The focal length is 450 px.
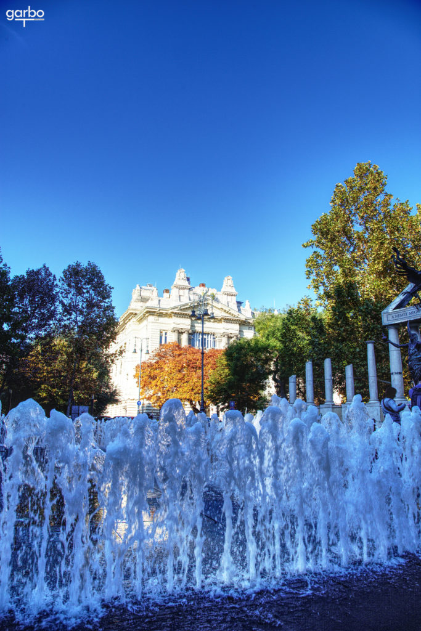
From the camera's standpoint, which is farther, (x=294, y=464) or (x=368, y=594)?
(x=294, y=464)

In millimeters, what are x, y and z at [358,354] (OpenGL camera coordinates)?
(7760, -2021, -23562)

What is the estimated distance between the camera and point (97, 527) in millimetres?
5703

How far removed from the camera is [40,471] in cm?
462

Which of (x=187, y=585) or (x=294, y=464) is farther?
(x=294, y=464)

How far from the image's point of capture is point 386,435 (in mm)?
6164

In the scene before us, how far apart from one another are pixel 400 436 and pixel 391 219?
21.0m

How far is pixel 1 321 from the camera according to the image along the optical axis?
789 inches

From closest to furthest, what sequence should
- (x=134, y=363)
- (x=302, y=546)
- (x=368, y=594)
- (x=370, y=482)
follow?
1. (x=368, y=594)
2. (x=302, y=546)
3. (x=370, y=482)
4. (x=134, y=363)

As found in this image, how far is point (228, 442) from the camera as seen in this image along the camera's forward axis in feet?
16.6

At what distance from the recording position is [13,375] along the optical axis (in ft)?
69.9

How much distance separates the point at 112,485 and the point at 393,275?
2322 cm

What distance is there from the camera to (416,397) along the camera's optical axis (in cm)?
986

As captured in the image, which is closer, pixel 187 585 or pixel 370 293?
pixel 187 585

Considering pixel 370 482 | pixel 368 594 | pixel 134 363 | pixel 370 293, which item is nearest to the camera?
pixel 368 594

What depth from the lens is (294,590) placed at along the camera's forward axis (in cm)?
418

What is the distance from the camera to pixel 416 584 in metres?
4.31

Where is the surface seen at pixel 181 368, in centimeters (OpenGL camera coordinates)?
(-263, -479, -4081)

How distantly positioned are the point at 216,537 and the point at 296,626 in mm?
2240

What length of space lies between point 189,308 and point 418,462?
47.0 m

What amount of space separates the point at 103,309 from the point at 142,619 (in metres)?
20.0

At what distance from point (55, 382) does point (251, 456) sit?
19.0m

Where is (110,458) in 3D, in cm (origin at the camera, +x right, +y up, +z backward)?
(-100, -143, -450)
